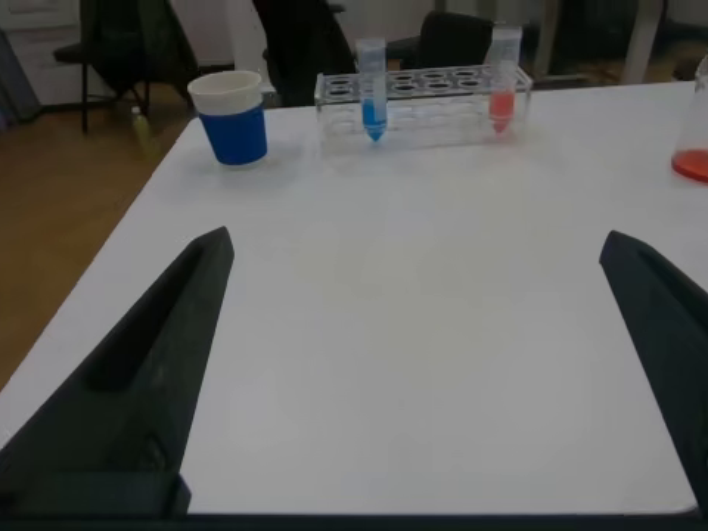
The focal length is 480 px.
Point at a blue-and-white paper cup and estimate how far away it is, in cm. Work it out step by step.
Position in the image: (226, 90)
Edge pixels: (223, 73), (232, 165)
Span in pixels = √((232 − 223)² + (165 − 73)²) = 92 px
Actual span ≈ 10.3 cm
Depth = focal length × actual span / span in pixels = 480 × 10.3 / 92 = 53.7 cm
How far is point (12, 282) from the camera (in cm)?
157.9
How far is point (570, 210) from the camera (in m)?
0.45
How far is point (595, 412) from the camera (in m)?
0.28
